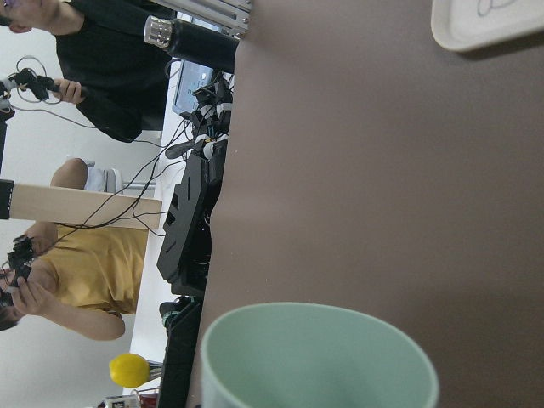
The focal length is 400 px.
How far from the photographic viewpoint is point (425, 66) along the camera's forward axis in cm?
28.4

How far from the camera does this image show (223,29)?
647mm

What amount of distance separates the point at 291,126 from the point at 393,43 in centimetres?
16.1

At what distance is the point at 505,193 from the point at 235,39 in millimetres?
568

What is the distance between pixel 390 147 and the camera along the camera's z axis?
30.6 cm

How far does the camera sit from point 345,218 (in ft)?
1.13

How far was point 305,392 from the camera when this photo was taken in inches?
6.06

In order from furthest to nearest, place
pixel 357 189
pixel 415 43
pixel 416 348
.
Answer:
pixel 357 189, pixel 415 43, pixel 416 348

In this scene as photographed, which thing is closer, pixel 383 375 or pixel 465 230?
pixel 383 375

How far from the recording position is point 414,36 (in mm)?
298

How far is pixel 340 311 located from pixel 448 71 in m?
0.19

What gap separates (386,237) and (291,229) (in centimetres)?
14.0

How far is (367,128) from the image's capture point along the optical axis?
0.34 metres

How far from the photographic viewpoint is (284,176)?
1.487 feet

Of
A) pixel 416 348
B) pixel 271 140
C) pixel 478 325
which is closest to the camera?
pixel 416 348

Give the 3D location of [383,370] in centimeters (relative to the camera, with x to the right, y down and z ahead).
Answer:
(4.0, 6.0, 14.4)

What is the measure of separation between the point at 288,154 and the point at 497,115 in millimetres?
253

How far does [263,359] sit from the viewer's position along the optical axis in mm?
153

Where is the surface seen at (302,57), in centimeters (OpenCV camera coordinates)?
(3.4, -17.2, 45.5)

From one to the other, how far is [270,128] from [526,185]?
340 mm

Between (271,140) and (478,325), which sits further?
(271,140)

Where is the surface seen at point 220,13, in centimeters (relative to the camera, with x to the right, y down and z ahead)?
(-7.8, -29.1, 59.6)

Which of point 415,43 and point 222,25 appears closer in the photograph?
point 415,43
